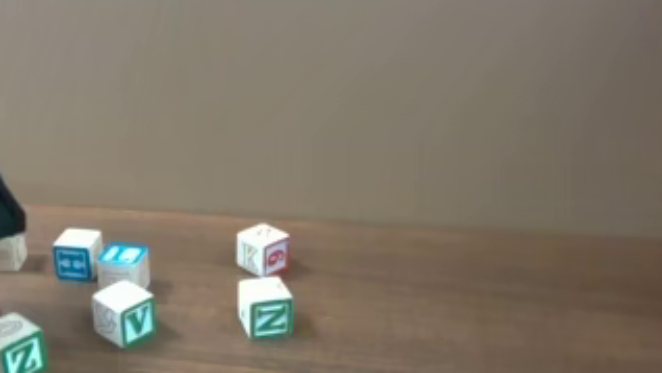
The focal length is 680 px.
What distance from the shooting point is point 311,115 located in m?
0.607

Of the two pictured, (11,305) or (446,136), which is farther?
(446,136)

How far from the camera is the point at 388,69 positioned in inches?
23.34

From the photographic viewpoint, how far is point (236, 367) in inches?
16.50

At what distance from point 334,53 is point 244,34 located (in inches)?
3.04

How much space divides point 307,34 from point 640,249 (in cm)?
34.7

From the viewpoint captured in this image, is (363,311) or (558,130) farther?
(558,130)

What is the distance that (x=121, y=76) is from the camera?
0.593 meters

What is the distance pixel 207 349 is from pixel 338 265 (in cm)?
15.7

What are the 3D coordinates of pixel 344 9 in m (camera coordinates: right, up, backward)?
(0.008, 0.144, -0.574)

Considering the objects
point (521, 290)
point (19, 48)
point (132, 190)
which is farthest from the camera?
point (132, 190)

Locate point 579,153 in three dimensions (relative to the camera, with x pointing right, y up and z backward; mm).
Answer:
(211, 27, -620)

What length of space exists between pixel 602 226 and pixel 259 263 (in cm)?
32.4

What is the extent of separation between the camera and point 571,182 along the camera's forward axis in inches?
24.85

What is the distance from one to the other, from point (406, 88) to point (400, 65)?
0.067ft

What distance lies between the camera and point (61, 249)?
49.6cm

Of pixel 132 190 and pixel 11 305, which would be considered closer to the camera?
pixel 11 305

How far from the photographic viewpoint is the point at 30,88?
1.956 ft

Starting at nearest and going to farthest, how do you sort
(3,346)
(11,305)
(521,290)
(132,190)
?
(3,346)
(11,305)
(521,290)
(132,190)

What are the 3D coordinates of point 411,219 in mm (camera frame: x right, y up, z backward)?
(72, -32, -644)

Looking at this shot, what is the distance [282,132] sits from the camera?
613mm

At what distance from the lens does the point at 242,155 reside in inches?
24.45

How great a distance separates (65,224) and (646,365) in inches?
18.72
